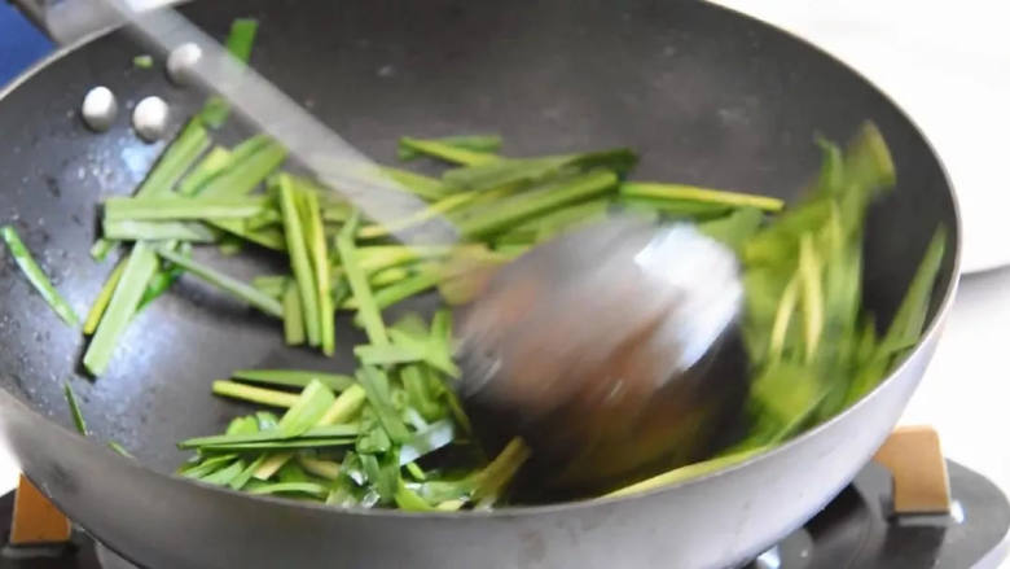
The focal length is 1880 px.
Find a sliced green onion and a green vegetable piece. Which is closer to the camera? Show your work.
Sliced green onion: at (271, 436), depth ≈ 51.4 cm
Green vegetable piece: at (538, 169), depth ≈ 59.3 cm
Depths: 51.4 < 59.3
Closer to the camera: sliced green onion
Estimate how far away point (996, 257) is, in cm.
58.2
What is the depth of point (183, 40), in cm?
56.1
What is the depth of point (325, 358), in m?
0.565
